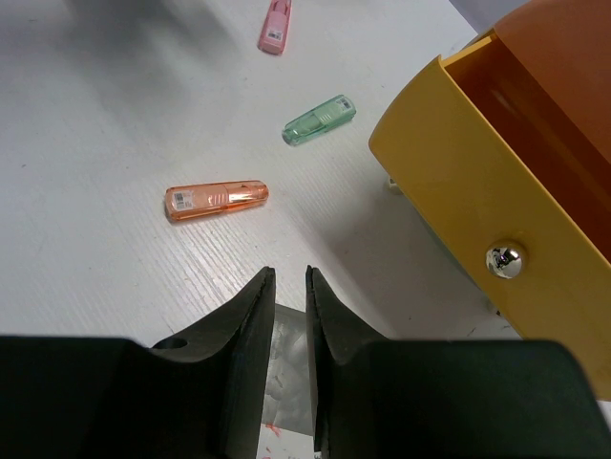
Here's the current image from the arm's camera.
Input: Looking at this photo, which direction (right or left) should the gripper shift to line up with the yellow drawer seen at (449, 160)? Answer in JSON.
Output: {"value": "right"}
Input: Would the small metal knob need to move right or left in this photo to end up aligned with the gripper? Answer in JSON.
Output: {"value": "left"}
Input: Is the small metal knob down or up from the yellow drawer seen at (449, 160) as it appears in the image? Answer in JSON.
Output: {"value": "down"}
